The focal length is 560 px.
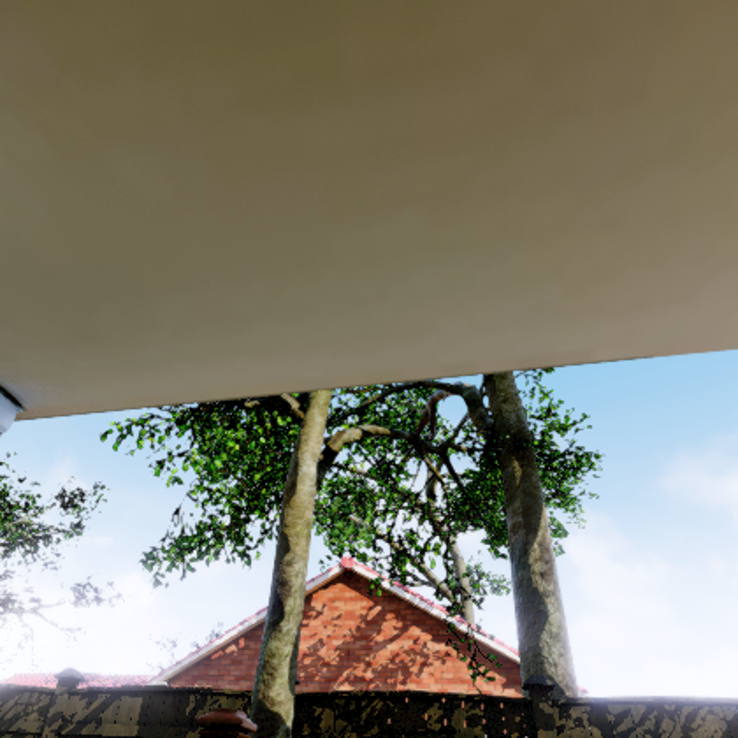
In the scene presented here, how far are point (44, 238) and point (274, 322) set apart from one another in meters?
0.97

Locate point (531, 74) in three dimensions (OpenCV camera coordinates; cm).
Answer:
(45, -84, 165)

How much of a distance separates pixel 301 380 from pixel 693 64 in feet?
6.21

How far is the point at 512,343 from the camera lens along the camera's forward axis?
2.57m

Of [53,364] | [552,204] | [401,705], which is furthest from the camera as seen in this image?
[401,705]

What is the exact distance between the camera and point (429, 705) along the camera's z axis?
667 cm

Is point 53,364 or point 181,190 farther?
point 53,364

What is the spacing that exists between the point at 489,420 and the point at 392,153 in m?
11.8

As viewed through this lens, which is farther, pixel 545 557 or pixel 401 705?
pixel 545 557

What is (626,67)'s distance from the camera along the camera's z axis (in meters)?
1.65

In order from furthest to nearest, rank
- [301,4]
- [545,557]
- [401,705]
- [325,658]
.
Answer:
[325,658], [545,557], [401,705], [301,4]

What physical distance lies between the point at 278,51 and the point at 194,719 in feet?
25.4

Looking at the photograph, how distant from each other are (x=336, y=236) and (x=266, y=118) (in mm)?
501

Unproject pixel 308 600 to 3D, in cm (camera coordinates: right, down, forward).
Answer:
(-180, 657, 1598)

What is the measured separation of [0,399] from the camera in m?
2.80

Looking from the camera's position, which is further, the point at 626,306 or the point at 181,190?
the point at 626,306

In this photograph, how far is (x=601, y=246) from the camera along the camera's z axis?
2.15m

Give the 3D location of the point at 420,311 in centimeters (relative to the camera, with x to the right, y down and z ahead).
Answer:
(21, -24, 240)

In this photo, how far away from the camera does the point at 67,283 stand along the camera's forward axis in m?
2.23

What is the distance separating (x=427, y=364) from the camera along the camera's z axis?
268 cm

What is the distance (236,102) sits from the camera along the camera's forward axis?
65.8 inches

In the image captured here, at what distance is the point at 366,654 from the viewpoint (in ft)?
48.9

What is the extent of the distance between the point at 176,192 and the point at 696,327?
217cm
